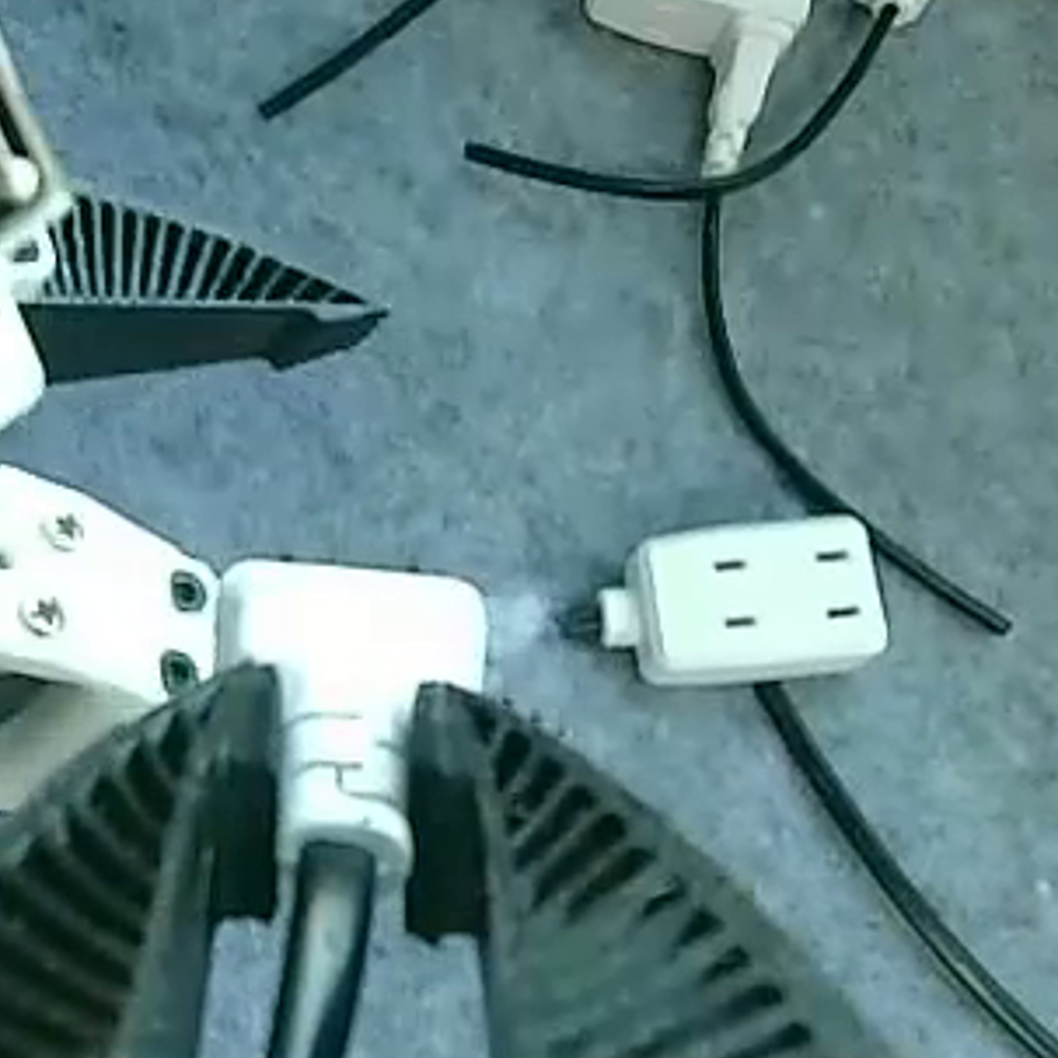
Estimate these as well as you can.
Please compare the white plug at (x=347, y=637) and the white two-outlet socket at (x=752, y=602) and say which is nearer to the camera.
the white plug
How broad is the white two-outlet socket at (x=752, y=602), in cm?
about 3.2cm
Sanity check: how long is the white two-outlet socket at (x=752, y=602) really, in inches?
about 2.2in
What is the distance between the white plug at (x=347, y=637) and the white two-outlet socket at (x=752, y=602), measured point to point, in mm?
about 193mm
